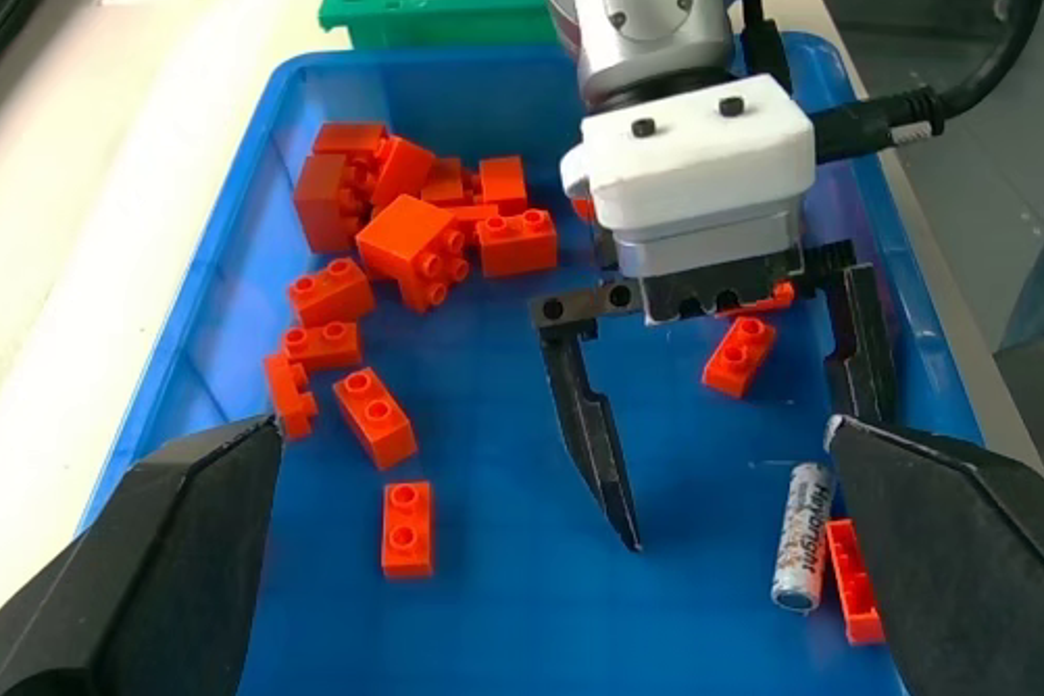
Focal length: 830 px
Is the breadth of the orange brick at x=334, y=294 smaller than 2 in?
Yes.

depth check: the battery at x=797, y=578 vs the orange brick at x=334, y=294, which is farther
The orange brick.

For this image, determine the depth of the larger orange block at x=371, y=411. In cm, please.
27.5 cm.

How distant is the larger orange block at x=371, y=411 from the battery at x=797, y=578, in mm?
141 mm.

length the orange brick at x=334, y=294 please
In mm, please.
30 mm.

